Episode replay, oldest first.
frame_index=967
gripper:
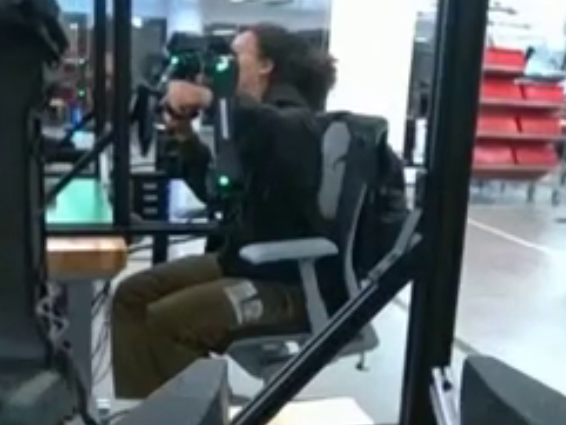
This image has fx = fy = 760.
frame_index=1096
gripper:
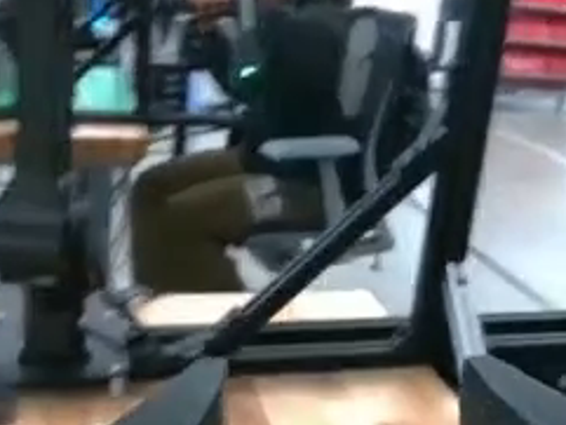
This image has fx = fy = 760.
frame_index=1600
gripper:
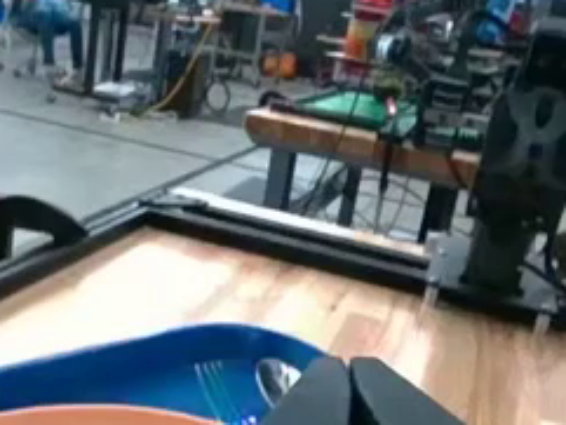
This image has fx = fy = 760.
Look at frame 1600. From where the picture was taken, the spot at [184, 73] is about 545 cm away.
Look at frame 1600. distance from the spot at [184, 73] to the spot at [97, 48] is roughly 68 cm
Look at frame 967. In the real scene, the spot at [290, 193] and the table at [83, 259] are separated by 60 cm, point to point.
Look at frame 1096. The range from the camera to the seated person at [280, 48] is 188 cm.
